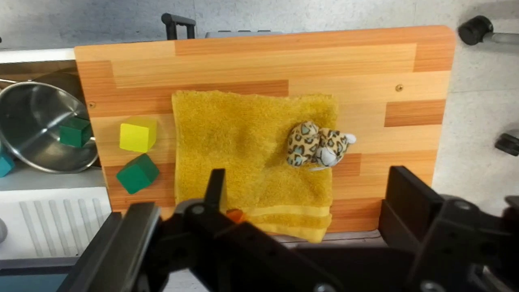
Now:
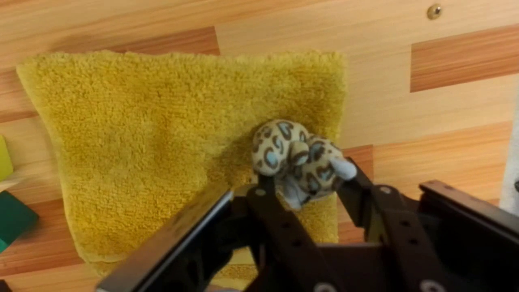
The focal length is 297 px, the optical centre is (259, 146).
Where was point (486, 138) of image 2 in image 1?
[423, 157]
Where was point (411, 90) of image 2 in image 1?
[384, 125]
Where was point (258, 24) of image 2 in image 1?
[309, 82]
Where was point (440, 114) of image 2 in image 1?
[399, 140]
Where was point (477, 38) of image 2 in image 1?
[420, 104]
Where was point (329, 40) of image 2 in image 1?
[344, 94]
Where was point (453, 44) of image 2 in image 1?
[408, 105]
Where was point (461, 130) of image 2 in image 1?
[410, 151]
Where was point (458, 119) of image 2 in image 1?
[409, 144]
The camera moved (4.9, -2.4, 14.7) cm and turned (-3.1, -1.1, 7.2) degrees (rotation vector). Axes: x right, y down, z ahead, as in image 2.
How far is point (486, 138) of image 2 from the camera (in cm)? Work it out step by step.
Match in image 1: (423, 157)
Lens distortion: small
With the camera's turn undone = (423, 157) rotated by (3.1, 1.1, -7.2) degrees = (430, 120)
Shift in x = 430 - 486 = -56 px
Pixels from centre = 430 - 259 = 171 px
Depth = (focal length · move right - pixels from centre · move ahead) / shift = (297 · 4.9 - 171 · 14.7) / (-56) = (1455.3 - 2513.7) / (-56) = -1058.4 / (-56) = 18.9 cm
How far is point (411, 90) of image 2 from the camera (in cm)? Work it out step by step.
Match in image 1: (384, 125)
Lens distortion: small
With the camera's turn undone = (384, 125) rotated by (3.1, 1.1, -7.2) degrees = (387, 92)
Shift in x = 387 - 411 = -24 px
Pixels from centre = 387 - 259 = 128 px
Depth = (focal length · move right - pixels from centre · move ahead) / shift = (297 · 4.9 - 128 · 14.7) / (-24) = (1455.3 - 1881.6) / (-24) = -426.3 / (-24) = 17.8 cm
